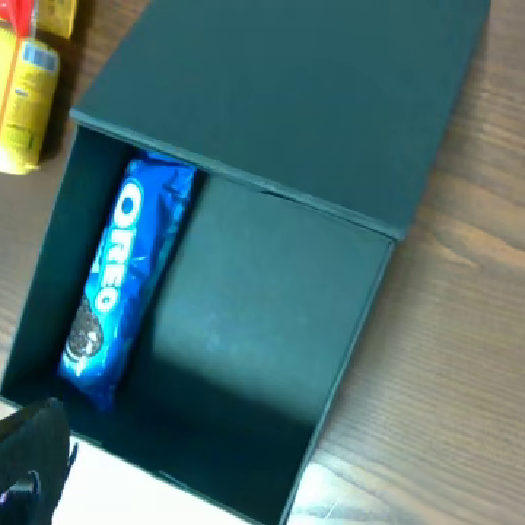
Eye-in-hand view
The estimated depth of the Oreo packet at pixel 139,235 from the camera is 0.312 m.
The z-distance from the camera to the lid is 0.274 m.
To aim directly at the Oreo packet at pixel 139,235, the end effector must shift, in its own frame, down.
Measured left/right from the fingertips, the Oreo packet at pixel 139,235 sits 0.102 m to the left.
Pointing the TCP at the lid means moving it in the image up.
